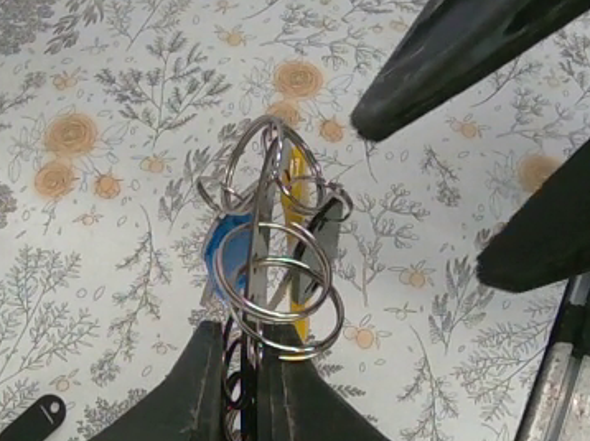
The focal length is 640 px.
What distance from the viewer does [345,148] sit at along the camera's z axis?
0.49m

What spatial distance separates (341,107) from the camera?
1.672ft

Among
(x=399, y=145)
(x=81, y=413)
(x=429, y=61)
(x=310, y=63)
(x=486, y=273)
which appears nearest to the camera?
(x=429, y=61)

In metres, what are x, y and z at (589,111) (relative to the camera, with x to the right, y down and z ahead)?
(0.235, -0.087, 0.531)

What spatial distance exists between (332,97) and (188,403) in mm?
442

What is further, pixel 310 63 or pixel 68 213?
pixel 310 63

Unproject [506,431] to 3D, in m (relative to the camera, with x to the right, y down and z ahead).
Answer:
(0.130, 0.131, 0.394)

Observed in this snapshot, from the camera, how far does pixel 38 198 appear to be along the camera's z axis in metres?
0.45

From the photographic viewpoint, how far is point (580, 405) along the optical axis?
1.337 feet

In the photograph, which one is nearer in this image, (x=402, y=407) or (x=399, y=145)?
(x=402, y=407)

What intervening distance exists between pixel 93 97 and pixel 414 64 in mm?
435

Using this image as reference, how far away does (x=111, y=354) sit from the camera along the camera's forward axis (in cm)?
39.4

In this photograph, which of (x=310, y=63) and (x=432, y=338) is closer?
(x=432, y=338)

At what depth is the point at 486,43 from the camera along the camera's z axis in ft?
0.30

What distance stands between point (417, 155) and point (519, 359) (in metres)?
0.17

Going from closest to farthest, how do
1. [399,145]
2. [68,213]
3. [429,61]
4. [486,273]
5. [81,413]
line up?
1. [429,61]
2. [486,273]
3. [81,413]
4. [68,213]
5. [399,145]

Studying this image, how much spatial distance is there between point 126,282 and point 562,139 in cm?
34.9

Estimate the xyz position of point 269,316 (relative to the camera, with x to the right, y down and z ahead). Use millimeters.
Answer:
(-5, 18, 119)

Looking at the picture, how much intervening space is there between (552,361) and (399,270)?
0.375ft

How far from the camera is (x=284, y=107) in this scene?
0.51 meters

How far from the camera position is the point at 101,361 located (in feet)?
1.28

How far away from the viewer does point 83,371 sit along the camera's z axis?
38.7cm
